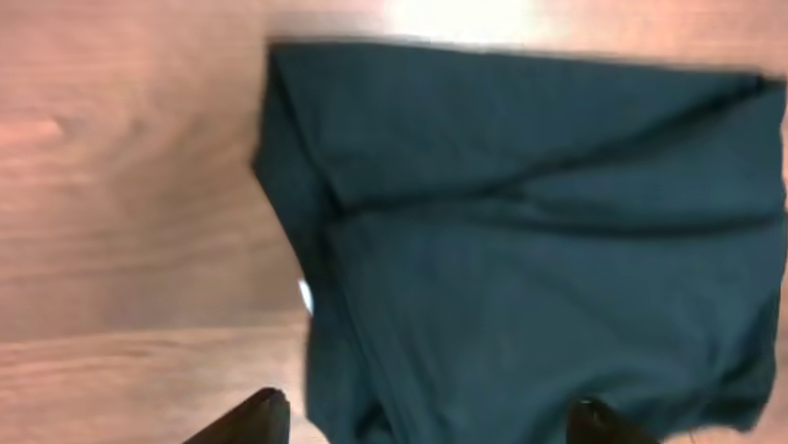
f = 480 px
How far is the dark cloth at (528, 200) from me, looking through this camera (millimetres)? 296 mm.
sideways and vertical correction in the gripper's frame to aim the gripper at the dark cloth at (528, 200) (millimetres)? Right: 61 mm, then down: 33 mm.
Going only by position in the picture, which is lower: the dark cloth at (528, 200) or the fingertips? The fingertips.
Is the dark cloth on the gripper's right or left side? Right.
